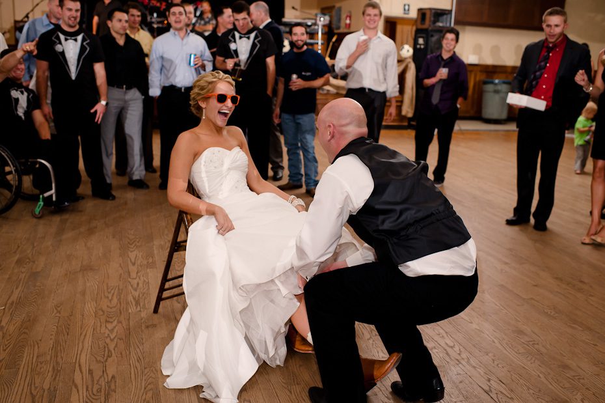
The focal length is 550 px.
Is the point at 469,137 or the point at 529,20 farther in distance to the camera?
the point at 529,20

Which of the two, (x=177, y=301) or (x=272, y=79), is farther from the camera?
(x=272, y=79)

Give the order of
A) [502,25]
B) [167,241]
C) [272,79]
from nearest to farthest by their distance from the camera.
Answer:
1. [167,241]
2. [272,79]
3. [502,25]

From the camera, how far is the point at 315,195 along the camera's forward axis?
1.73 meters

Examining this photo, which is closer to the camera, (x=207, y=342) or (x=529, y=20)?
(x=207, y=342)

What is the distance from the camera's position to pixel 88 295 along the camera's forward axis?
2.94m

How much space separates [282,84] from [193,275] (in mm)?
3345

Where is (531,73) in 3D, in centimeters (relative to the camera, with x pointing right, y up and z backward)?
(176, 98, -426)

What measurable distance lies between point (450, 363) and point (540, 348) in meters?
0.47

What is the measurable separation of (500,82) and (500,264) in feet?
27.8

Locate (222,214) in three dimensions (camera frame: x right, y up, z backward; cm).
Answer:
(-35, -6, -238)

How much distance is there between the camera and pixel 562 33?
13.3 feet

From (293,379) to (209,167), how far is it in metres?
1.07

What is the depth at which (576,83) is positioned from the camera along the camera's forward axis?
13.3ft

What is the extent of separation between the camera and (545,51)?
4.16m

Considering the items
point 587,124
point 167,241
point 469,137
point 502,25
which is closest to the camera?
point 167,241

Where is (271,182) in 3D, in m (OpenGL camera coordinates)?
(-0.31, 0.19, -5.55)

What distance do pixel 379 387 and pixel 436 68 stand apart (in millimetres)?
4189

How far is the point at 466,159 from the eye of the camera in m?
7.29

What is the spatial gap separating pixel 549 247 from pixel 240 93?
114 inches

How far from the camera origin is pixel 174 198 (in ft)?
8.27

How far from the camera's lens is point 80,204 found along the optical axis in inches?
186

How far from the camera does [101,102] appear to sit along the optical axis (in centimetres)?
468
